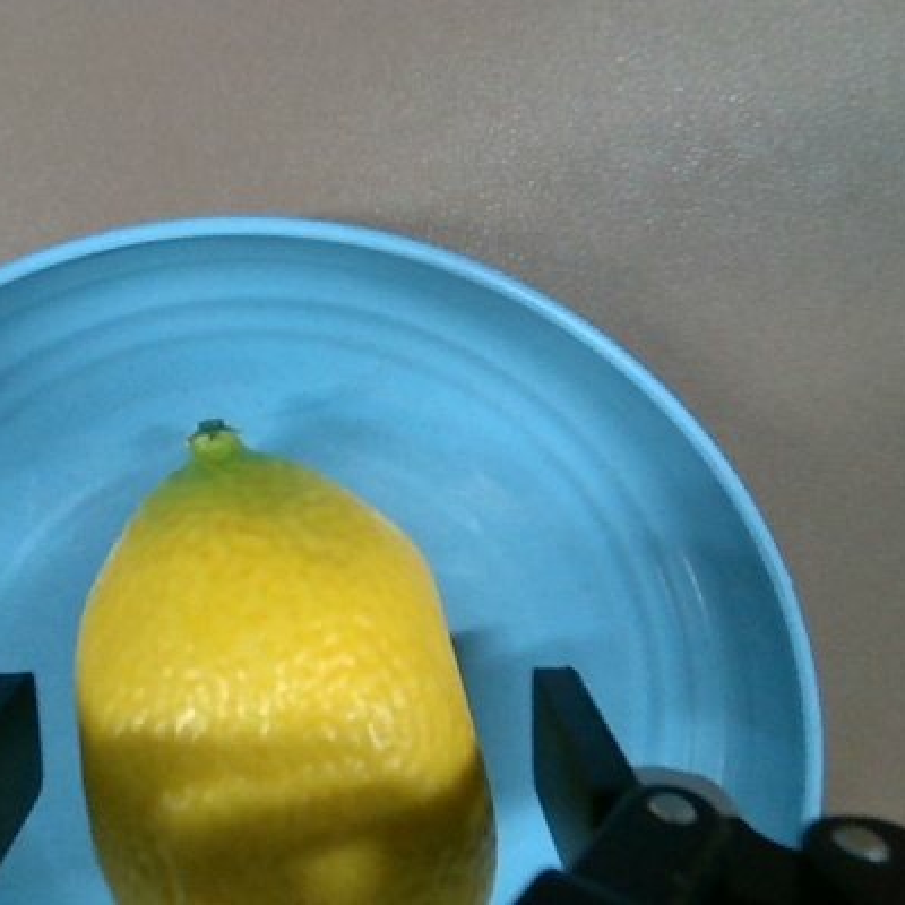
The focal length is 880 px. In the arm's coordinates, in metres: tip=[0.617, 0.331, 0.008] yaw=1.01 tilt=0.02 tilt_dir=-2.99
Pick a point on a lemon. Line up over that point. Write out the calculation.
Lemon: at (286, 693)
Going straight down, the gripper lands at: (289, 668)
Gap right in the picture ~ 0.004 m
Gap up in the picture ~ 0.025 m (as if seen from straight overhead; perspective puts the point's pixel below the landing spot)
Picture right, in the arm's axes = (cos(yaw), sin(yaw)) = (cos(1.01), sin(1.01)) = (0.532, 0.847)
Picture up, in the arm's axes = (-sin(yaw), cos(yaw)) = (-0.847, 0.532)
Move = gap right * picture right + gap up * picture up = 0.004 * (0.532, 0.847) + 0.025 * (-0.847, 0.532) = (-0.019, 0.017) m
Target = tip + move = (0.617, 0.331) + (-0.019, 0.017) = (0.598, 0.348) m
Length of the move = sqrt((-0.019)**2 + 0.017**2) = 0.025 m
Already lined up (within 0.02 m)? 0.025 >= 0.02, so no
